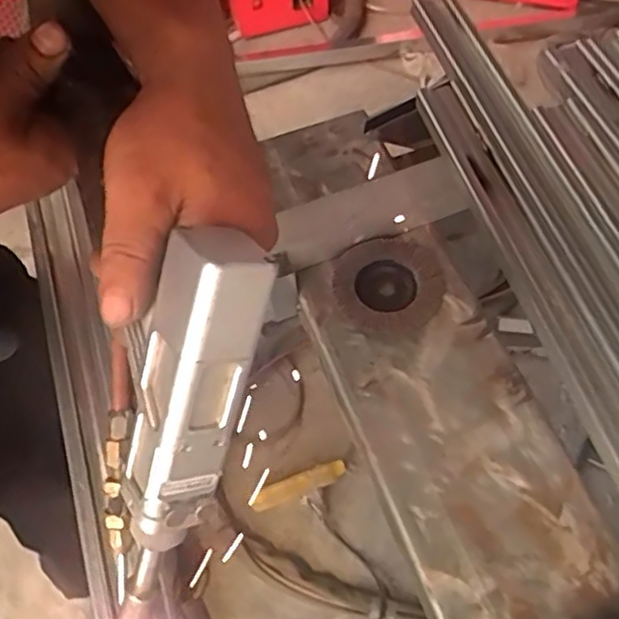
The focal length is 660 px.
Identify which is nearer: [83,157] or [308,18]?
[83,157]

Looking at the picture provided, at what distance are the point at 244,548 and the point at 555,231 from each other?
861mm

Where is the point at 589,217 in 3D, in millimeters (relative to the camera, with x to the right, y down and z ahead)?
(208, -68, 487)

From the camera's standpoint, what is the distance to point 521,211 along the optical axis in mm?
498

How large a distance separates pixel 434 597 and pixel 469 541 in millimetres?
48

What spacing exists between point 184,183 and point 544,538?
0.382 meters

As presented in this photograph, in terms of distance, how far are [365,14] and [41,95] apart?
188.4 centimetres

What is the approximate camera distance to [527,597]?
0.468 metres

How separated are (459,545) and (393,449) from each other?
3.41 inches

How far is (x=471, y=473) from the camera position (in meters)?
0.519

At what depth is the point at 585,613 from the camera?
0.465 meters

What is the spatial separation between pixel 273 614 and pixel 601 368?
87.8 cm

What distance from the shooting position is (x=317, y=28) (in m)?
1.938

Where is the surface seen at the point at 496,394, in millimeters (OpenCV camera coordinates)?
(156, 71, 549)

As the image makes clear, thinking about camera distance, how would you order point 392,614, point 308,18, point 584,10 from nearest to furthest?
point 392,614
point 308,18
point 584,10

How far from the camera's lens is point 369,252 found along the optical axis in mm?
617

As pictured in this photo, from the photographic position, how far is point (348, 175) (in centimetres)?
68.4

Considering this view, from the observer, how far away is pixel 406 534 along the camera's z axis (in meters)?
0.499

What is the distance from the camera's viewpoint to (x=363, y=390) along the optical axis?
1.824 ft

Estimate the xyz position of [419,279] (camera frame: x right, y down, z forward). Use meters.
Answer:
(0.101, -0.027, 0.602)

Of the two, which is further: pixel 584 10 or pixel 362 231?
pixel 584 10

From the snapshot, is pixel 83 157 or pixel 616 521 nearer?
pixel 83 157

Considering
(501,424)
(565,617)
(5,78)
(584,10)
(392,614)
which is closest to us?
(5,78)
